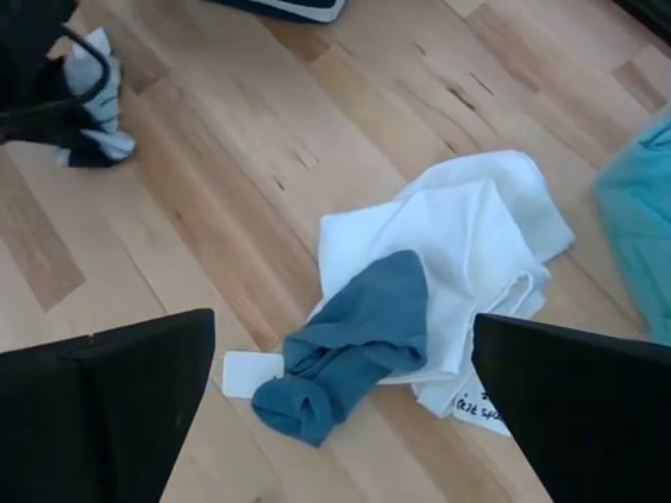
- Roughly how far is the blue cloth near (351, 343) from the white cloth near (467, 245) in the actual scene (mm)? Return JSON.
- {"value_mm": 101}
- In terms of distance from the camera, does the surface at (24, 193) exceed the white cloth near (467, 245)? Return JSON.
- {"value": true}
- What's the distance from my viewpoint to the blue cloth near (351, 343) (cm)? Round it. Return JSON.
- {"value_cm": 28}
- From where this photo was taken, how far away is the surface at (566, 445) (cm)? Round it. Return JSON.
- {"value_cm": 9}
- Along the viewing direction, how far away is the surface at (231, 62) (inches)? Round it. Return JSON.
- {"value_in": 16}
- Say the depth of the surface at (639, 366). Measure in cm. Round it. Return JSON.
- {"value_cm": 7}
